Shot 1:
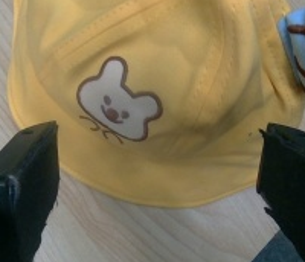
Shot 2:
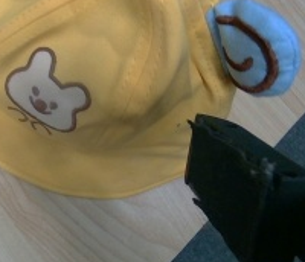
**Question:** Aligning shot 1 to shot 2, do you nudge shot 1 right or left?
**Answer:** Left.

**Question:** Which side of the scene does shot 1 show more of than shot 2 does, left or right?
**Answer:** Left.

